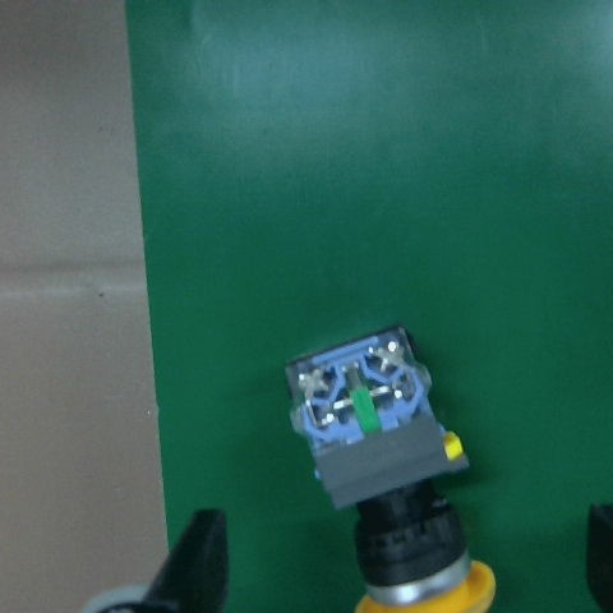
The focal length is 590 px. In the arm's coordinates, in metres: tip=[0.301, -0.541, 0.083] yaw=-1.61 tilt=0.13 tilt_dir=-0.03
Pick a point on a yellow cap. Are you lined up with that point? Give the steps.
Yellow cap: at (475, 594)
Going straight down, the gripper lands at: (405, 524)
Error right in the picture ≈ 0.017 m
Error up in the picture ≈ -0.013 m
Picture right, in the arm's axes = (cos(yaw), sin(yaw)) = (cos(-1.61), sin(-1.61)) = (-0.039, -0.999)
Picture up, in the arm's axes = (-sin(yaw), cos(yaw)) = (0.999, -0.039)
Move = error right × picture right + error up × picture up = 0.017 × (-0.039, -0.999) + (-0.013) × (0.999, -0.039) = (-0.014, -0.016) m
New position = tip + move = (0.301, -0.541) + (-0.014, -0.016) = (0.287, -0.557) m
Distance to move = √((-0.014)² + (-0.016)²) = 0.021 m
Lined up (within 0.02 m)? 0.021 ≥ 0.02, so no
